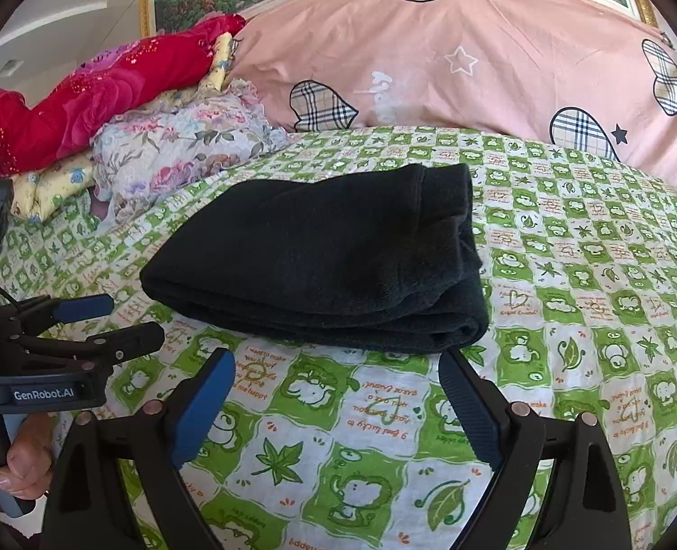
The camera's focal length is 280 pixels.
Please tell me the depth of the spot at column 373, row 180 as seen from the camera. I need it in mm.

About 180 mm

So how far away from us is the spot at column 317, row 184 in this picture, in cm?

About 20 cm

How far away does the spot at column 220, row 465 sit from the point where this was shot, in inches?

About 4 in

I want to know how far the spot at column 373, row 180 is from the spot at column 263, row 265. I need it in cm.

About 9 cm

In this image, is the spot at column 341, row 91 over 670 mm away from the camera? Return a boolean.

False

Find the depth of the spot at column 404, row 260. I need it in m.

About 0.13 m

